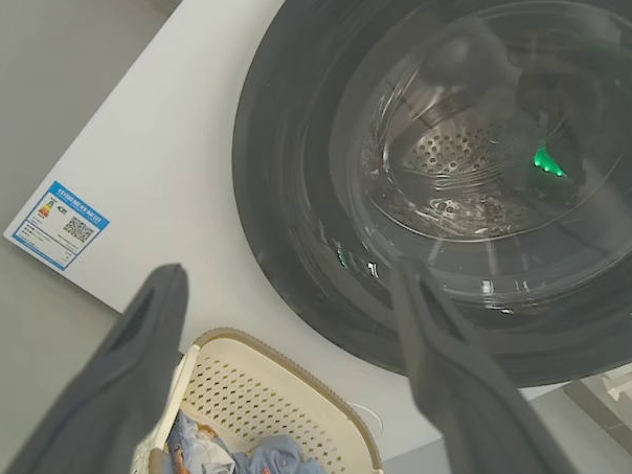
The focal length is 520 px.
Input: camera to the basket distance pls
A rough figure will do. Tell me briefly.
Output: 59 cm or so.
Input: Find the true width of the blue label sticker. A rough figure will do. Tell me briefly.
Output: Maybe 6 cm.
